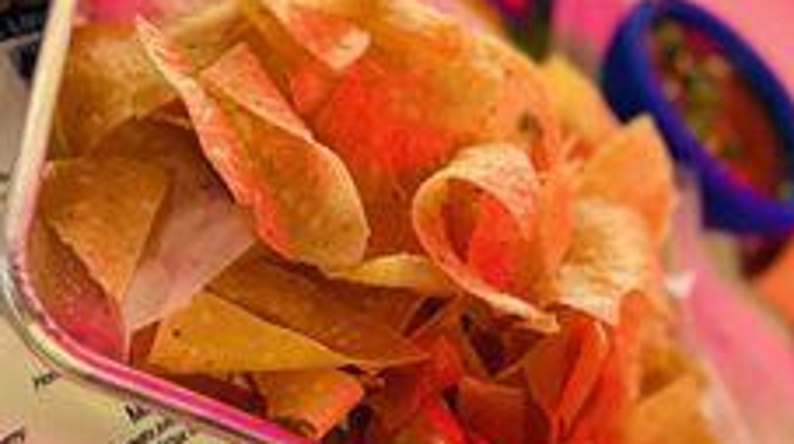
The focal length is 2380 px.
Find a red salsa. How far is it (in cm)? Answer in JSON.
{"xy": [722, 106], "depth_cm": 83.3}
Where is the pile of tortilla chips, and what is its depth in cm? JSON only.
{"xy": [390, 246], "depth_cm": 59.7}
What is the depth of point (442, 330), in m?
0.595
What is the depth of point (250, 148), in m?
0.581
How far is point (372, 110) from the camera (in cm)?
60.1
